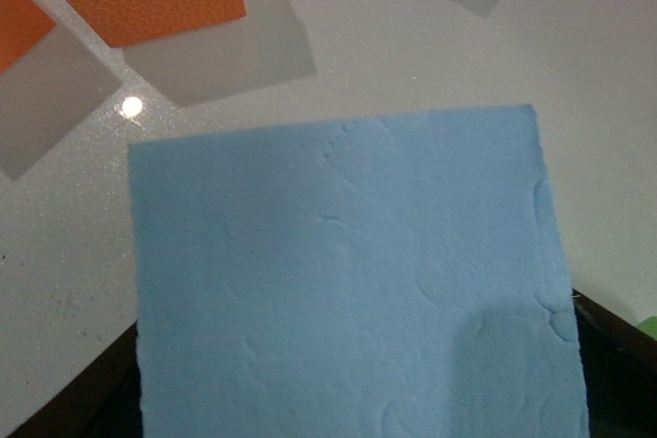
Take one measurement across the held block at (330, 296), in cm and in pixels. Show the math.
Real size ≈ 6.1 cm
Endpoints: (138, 309), (570, 281)
Size in the image = sqrt((570 - 138)^2 + (309 - 281)^2) = 433 px
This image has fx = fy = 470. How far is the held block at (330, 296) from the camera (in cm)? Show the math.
Depth = focal length * real size / size in the image = 470 * 6.1 / 433 = 6.6 cm
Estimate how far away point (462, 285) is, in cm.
6.5
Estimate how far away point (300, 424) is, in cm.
6.2
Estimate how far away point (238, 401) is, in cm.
6.2
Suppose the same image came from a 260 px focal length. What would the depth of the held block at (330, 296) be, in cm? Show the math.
Depth = focal length * real size / size in the image = 260 * 6.1 / 433 = 3.7 cm
